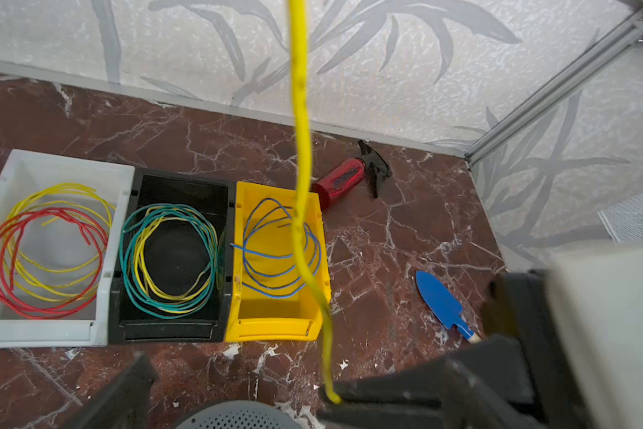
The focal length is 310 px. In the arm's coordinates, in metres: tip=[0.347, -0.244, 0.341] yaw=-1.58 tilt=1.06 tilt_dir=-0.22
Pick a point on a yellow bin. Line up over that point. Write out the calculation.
Yellow bin: at (270, 329)
Where the gripper would land: (187, 404)
Gap right in the image ≈ 0.083 m
Gap up in the image ≈ 0.074 m
Image right, in the arm's axes = (cos(yaw), sin(yaw)) = (cos(-1.58), sin(-1.58)) = (-0.009, -1.000)
Image up, in the arm's axes = (-sin(yaw), cos(yaw)) = (1.000, -0.009)
Move = gap right · image right + gap up · image up = 0.083 · (-0.009, -1.000) + 0.074 · (1.000, -0.009) = (0.073, -0.084) m
Goal = tip + move = (0.347, -0.244) + (0.073, -0.084) = (0.420, -0.328) m
Distance to move = √(0.073² + (-0.084)²) = 0.111 m
Lined up already (within 0.02 m)? 0.111 ≥ 0.02, so no
